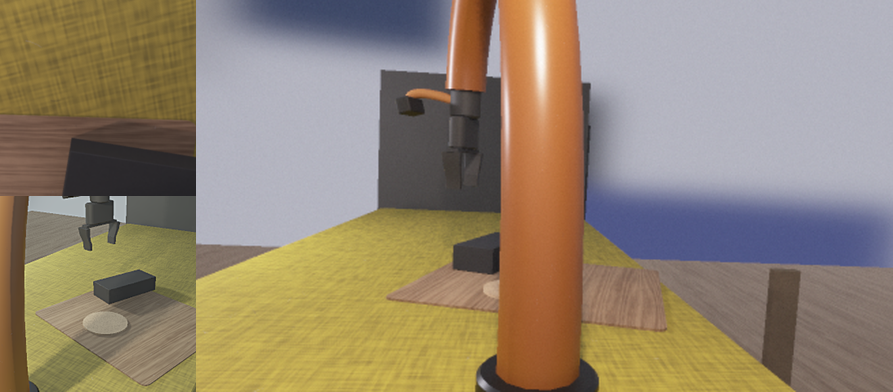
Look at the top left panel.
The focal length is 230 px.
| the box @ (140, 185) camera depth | 8.3 inches |
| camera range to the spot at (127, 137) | 9.6 inches |
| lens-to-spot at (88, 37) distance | 9.0 inches |
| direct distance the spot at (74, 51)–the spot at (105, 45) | 1.2 inches |
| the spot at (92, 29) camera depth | 9.0 inches |
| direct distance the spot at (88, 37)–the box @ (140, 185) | 5.7 inches |
